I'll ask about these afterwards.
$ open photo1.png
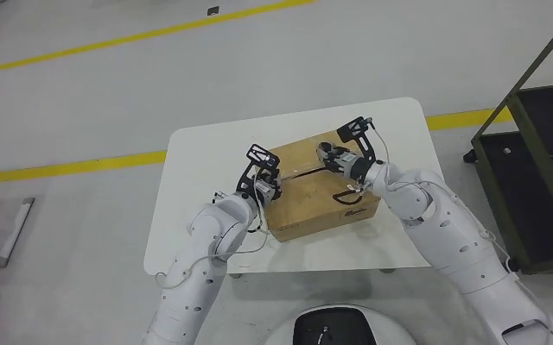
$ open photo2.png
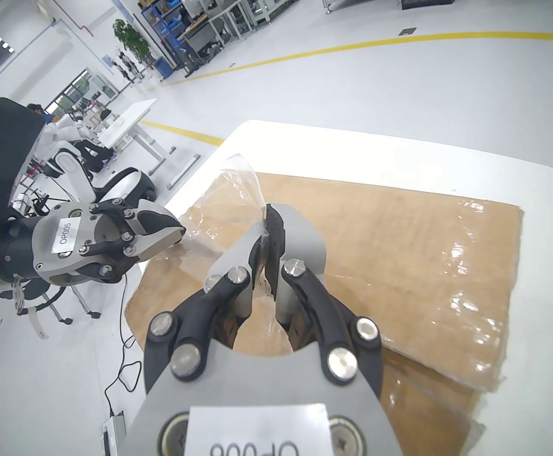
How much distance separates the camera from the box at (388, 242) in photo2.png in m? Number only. 0.15
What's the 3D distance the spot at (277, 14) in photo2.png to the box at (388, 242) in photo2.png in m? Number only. 5.40
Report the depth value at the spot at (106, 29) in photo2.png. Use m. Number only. 4.94
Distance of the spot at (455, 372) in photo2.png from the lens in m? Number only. 0.09
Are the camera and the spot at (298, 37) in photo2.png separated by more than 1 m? yes
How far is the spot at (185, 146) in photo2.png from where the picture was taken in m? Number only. 2.42
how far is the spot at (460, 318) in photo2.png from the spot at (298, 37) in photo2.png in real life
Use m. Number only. 3.57
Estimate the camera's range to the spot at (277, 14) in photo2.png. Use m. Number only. 3.75
